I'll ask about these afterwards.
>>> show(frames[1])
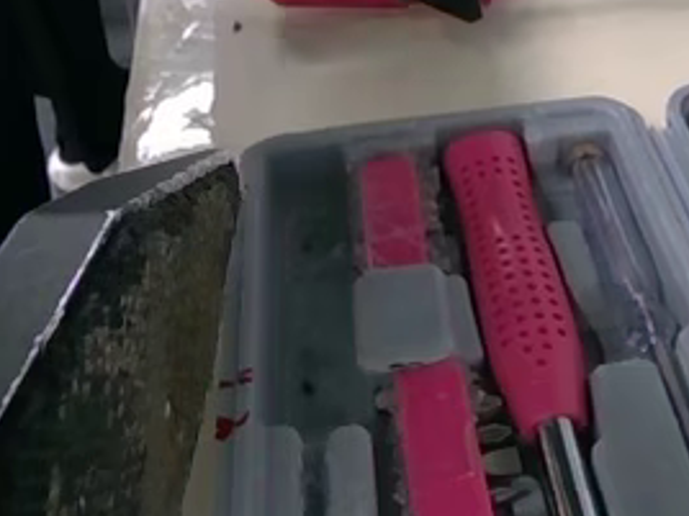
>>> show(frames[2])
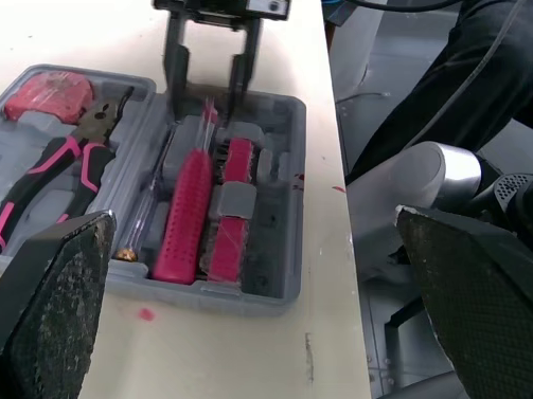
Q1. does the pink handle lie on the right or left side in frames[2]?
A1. left

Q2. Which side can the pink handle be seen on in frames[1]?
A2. right

